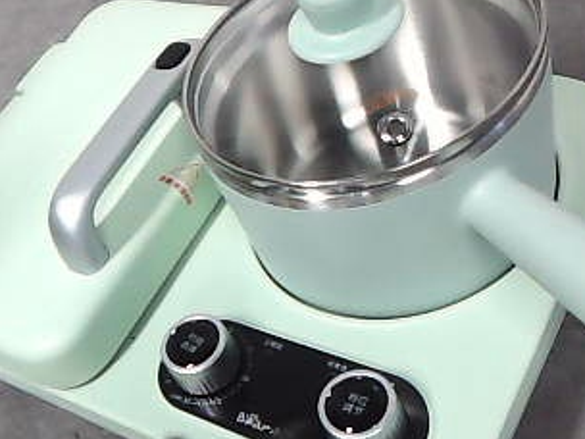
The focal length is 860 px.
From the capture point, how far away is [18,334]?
1.363 ft

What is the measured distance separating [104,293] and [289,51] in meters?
0.145

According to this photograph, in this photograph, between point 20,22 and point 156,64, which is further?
point 20,22

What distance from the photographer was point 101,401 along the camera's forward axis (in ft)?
1.352

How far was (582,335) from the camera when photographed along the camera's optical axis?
1.389ft

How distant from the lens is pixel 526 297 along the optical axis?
0.383 metres

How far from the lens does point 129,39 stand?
0.537 metres

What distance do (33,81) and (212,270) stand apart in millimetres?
200

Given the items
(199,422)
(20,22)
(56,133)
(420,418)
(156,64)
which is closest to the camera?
(420,418)

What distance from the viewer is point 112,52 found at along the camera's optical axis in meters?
0.535

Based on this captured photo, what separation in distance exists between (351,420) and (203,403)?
0.077 meters

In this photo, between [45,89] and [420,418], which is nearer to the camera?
[420,418]

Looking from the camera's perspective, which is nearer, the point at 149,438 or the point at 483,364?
the point at 483,364

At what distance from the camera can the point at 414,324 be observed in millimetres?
390

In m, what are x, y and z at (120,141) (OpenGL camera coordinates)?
(-0.084, 0.038, -0.420)

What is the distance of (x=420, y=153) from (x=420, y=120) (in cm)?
1.5

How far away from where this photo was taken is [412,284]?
37.5 centimetres

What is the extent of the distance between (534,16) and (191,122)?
0.149 m

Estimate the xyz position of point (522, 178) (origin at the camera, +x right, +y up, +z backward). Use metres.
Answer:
(0.091, 0.016, -0.356)

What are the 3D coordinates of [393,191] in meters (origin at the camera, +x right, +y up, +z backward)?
(0.038, 0.010, -0.333)

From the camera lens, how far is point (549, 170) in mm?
383

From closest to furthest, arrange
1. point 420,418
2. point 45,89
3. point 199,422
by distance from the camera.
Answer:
1. point 420,418
2. point 199,422
3. point 45,89

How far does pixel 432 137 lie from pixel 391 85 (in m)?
0.032
